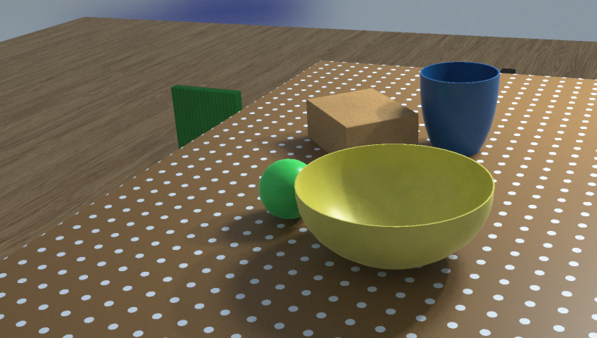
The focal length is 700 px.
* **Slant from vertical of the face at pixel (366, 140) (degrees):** 0
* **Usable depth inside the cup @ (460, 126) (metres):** 0.086
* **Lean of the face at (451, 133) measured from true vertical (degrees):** 13
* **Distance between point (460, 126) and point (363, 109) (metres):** 0.112
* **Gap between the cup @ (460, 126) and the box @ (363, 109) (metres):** 0.007
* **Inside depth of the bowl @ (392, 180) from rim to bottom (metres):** 0.063
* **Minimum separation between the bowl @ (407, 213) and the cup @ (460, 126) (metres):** 0.119
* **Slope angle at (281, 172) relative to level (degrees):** 33
